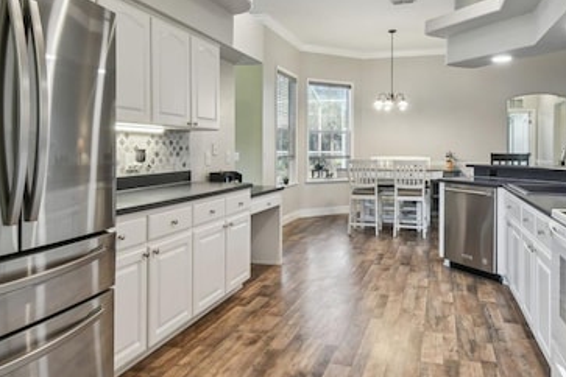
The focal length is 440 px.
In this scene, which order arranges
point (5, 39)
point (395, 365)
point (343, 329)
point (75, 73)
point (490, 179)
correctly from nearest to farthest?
point (5, 39), point (75, 73), point (395, 365), point (343, 329), point (490, 179)

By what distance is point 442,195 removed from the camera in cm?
429

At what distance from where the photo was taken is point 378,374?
2.40m

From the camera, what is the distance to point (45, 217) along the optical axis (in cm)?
157

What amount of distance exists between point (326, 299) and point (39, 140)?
2.57 metres

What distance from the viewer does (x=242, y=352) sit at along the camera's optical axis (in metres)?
2.72

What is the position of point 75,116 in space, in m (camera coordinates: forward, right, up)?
(1.66, -0.74, 0.27)

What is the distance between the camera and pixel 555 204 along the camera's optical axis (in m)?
2.34

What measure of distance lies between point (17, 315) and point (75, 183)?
1.51 feet

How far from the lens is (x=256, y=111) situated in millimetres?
5937

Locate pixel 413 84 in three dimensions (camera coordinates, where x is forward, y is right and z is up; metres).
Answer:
(7.38, 2.29, 1.81)

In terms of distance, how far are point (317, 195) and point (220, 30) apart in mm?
4234

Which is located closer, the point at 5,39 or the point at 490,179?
the point at 5,39

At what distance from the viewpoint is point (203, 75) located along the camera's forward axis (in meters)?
3.49

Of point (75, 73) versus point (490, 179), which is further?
point (490, 179)

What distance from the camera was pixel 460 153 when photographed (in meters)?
7.13

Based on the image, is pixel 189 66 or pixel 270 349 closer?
pixel 270 349

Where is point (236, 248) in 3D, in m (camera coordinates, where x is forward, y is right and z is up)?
(3.55, -0.35, -0.45)

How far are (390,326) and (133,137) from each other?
2.23 metres

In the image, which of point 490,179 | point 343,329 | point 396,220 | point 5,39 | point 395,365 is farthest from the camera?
point 396,220

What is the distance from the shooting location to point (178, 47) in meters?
3.13

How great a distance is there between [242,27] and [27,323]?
401 centimetres

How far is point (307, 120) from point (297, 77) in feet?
2.41
